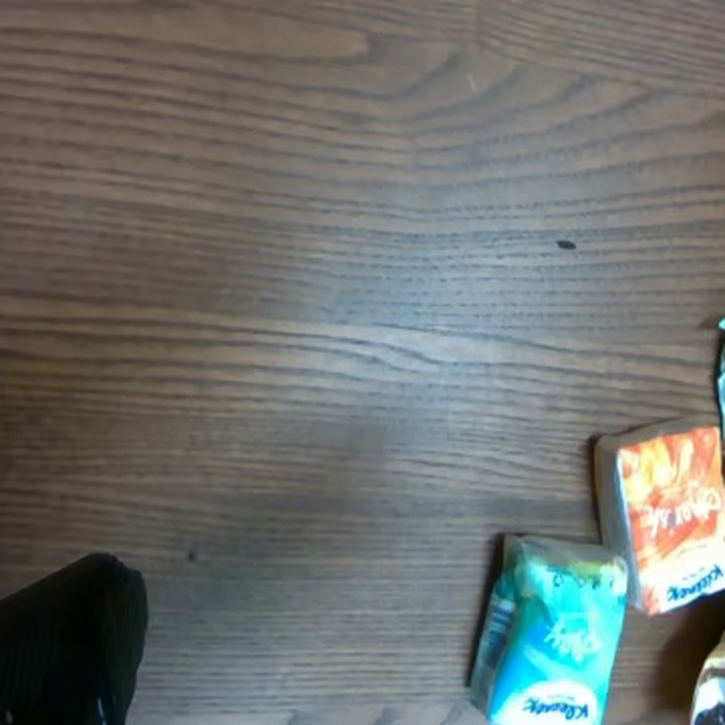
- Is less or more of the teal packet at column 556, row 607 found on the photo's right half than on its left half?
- more
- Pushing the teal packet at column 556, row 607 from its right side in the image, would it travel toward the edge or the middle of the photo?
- the middle
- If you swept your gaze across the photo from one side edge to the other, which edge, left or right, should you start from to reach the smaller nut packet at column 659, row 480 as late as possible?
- left
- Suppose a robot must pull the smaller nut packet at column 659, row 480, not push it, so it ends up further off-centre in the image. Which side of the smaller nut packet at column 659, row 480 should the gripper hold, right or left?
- right
